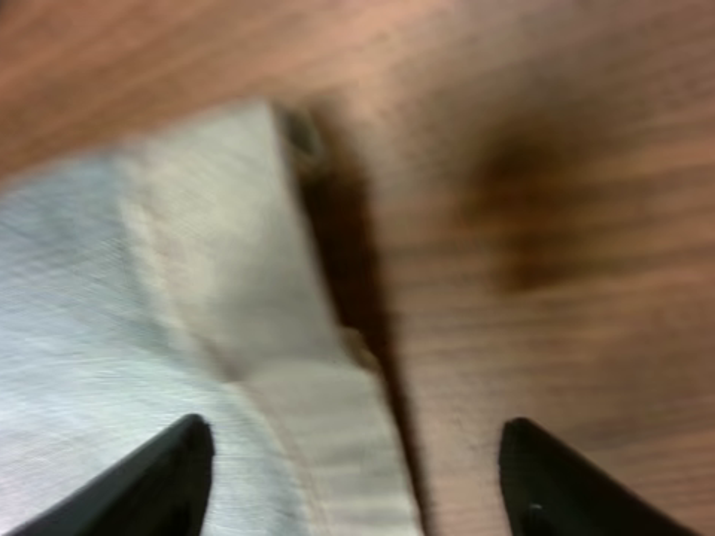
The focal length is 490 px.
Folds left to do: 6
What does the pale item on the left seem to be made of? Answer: It seems to be made of fabric, with a stitched seam running near its edge.
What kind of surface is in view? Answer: It is a brown surface with a wood-grain look.
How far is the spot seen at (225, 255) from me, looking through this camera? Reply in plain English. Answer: The spot seen at (225, 255) sits about 5.5 inches away.
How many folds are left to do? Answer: There are 6 folds left to do.
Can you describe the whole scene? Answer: A pale grey-blue piece of cloth with a stitched hem lies on a brown wood-grain surface. Two dark gripper tips show at the bottom of the photo, and a dark shadow or patch falls on the surface to the right. The picture is rather blurry.
